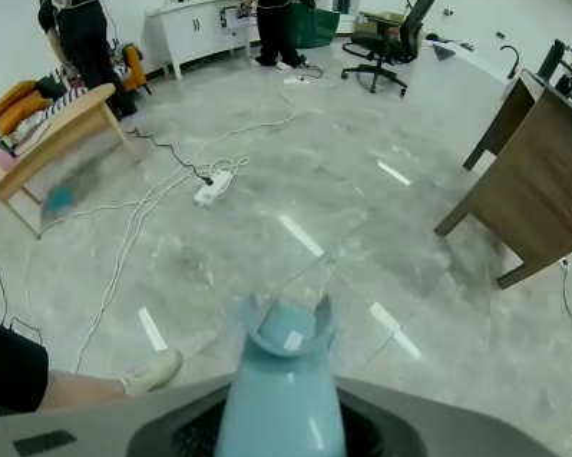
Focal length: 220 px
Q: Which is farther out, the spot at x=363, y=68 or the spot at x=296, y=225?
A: the spot at x=363, y=68
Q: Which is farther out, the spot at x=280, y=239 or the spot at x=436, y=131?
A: the spot at x=436, y=131
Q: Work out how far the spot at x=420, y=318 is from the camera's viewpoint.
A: around 85.5 cm
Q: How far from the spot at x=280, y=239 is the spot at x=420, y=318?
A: around 76.6 cm
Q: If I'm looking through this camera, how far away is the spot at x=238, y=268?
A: around 91.3 cm
